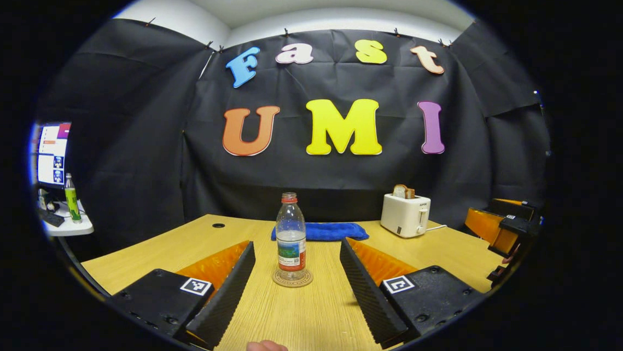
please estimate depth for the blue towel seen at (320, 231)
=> About 55.0 cm
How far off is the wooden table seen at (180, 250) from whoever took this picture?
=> About 33.5 cm
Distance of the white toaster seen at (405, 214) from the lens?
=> About 48.9 cm
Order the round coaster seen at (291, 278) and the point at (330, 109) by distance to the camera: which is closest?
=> The round coaster seen at (291, 278)
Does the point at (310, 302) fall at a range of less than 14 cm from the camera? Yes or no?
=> No
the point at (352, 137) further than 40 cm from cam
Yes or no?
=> Yes
